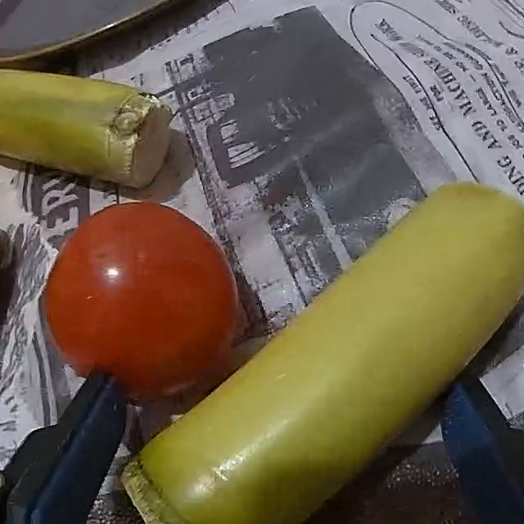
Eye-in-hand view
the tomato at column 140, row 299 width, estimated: 4.7 centimetres
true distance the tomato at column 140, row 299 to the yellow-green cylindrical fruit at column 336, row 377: 4.4 centimetres
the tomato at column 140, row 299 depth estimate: 10.5 centimetres
